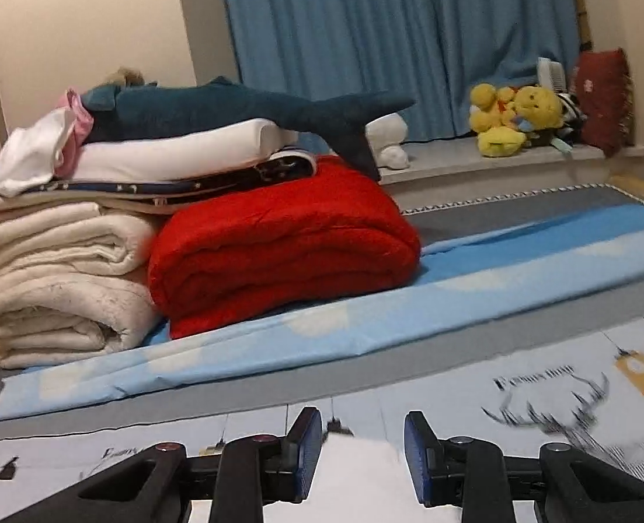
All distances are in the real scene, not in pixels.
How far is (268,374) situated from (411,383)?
9.71 inches

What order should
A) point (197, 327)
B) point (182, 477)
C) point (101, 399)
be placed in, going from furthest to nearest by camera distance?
point (197, 327) > point (101, 399) > point (182, 477)

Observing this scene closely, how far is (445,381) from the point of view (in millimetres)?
588

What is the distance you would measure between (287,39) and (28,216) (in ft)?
4.602

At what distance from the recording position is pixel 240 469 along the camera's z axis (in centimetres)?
7.9

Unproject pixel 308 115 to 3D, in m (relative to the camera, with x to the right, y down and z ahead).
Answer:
(-0.036, -0.340, 0.981)

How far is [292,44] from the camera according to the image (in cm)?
183.8

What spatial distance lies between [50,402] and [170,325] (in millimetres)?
329

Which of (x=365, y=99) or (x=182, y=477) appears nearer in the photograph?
(x=182, y=477)

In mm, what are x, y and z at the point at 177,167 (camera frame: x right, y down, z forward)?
(-320, -213, 916)

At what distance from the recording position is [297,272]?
2.899 ft

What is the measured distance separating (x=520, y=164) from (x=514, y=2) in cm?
104.2

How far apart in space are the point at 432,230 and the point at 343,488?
86.1 centimetres

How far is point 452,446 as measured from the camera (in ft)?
0.293

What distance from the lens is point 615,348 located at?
53.9 centimetres

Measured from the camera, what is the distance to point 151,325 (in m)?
0.932

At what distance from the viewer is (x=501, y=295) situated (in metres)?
0.740

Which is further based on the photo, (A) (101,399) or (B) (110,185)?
(B) (110,185)

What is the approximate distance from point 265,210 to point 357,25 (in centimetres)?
139.7

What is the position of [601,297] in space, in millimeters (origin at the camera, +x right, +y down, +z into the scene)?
(505, 53, 679)

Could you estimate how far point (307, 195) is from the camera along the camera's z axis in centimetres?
87.9

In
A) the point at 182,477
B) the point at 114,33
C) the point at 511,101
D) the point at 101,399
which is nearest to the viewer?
the point at 182,477

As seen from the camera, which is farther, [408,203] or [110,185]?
[408,203]
